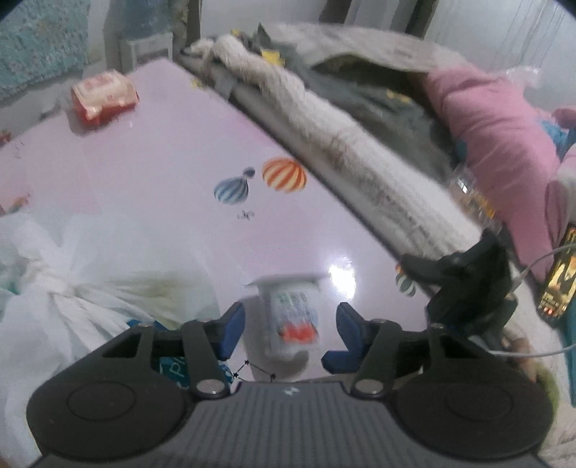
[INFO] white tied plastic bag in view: true
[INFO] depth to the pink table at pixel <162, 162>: 12 inches
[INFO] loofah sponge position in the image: not found
